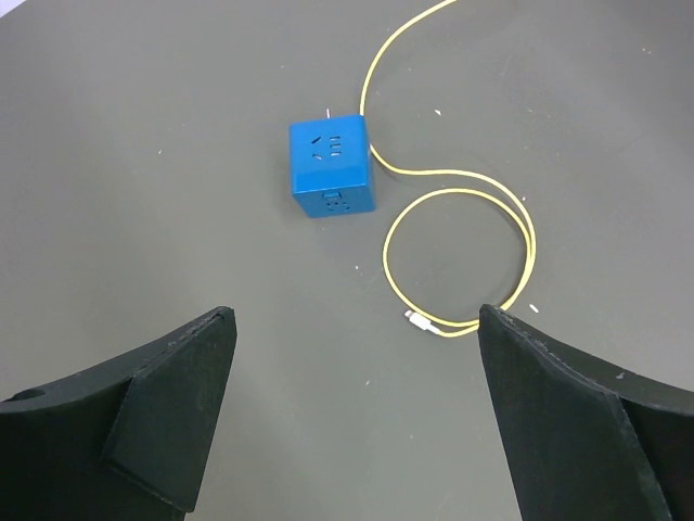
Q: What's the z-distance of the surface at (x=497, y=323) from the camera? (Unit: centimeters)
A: Approx. 12.9 centimeters.
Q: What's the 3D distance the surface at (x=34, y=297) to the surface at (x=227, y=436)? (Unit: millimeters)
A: Approx. 232 millimeters.
